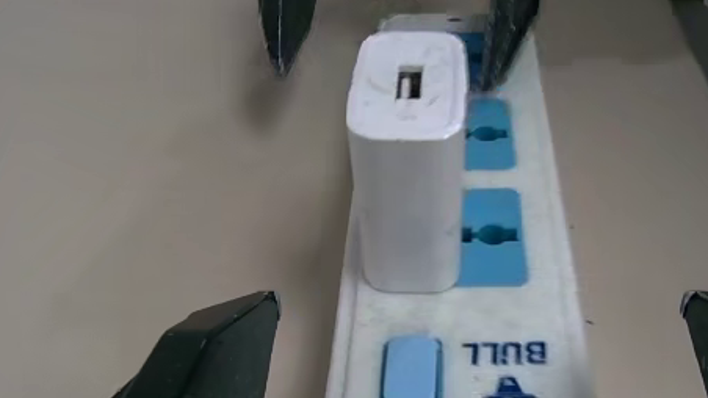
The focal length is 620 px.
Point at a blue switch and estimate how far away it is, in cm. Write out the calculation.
Location: (412, 356)
Edges: (382, 378), (440, 378)
Size in the image = 440 − 382 = 58 px
True size ≈ 1.2 cm
Depth = focal length × true size / size in the image = 620 × 1.2 / 58 = 12.8 cm
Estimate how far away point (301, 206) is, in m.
0.21
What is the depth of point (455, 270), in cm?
14.4
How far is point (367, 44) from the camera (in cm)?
13.6
